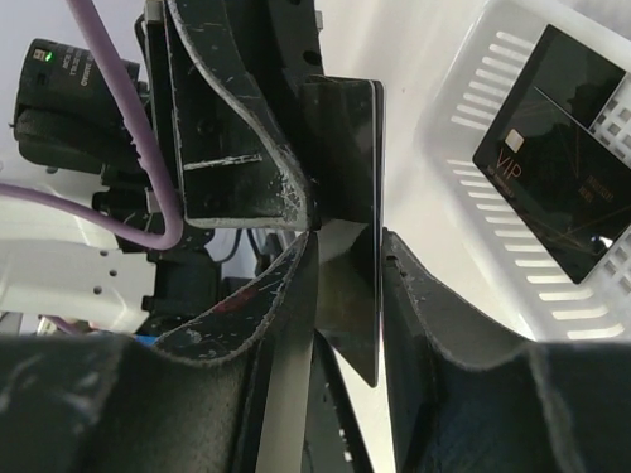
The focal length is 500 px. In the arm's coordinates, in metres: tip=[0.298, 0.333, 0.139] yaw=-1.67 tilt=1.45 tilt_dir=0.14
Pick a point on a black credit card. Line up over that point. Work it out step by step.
Black credit card: at (351, 158)
Spot straight below the gripper: (610, 282)
Error right in the picture ≈ 0.018 m (measured parallel to the ground, though from here the point appears left of the landing spot)
Error up in the picture ≈ 0.018 m
Picture right, in the arm's axes = (cos(yaw), sin(yaw)) = (cos(-1.67), sin(-1.67)) = (-0.099, -0.995)
Picture up, in the arm's axes = (-sin(yaw), cos(yaw)) = (0.995, -0.099)
Move = error right × picture right + error up × picture up = 0.018 × (-0.099, -0.995) + 0.018 × (0.995, -0.099) = (0.016, -0.020) m
Goal = tip + move = (0.298, 0.333) + (0.016, -0.020) = (0.314, 0.313) m
Length of the move = √(0.016² + (-0.020)²) = 0.026 m
Lined up to begin with (within 0.02 m)? 0.026 ≥ 0.02, so no
